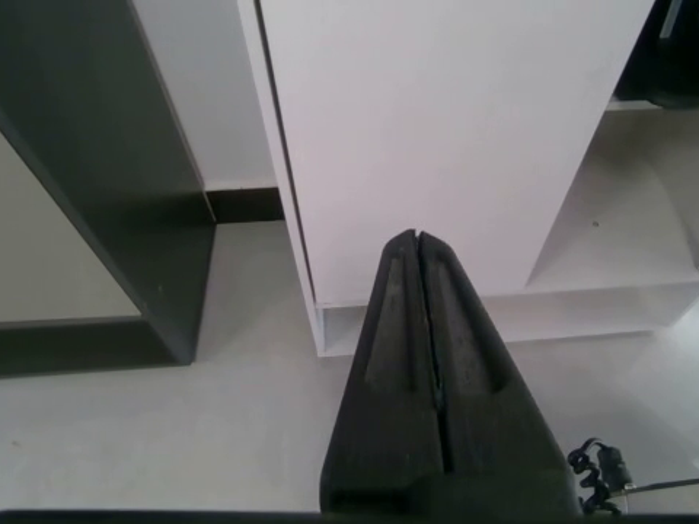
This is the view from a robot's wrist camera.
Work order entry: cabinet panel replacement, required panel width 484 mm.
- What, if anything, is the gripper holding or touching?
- Nothing
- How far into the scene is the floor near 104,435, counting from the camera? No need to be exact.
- 566 millimeters.
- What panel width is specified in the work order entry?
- 484 mm
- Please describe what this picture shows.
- The picture shows a black gripper above a pale floor, facing a white cabinet with an open shelf section on the right and a dark-framed piece of furniture on the left.
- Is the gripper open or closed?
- The gripper is closed.
